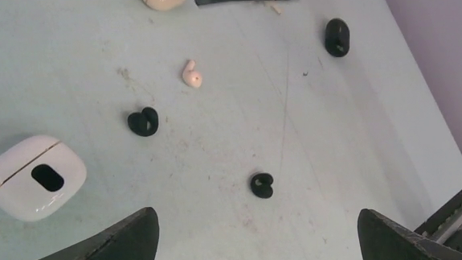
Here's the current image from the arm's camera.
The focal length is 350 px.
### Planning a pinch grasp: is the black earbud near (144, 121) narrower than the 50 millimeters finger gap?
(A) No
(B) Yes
B

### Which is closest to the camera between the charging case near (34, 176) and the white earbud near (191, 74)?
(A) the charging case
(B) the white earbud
A

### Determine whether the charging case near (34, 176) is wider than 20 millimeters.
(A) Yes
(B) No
A

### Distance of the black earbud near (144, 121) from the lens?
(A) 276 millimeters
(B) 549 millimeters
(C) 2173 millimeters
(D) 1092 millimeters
A

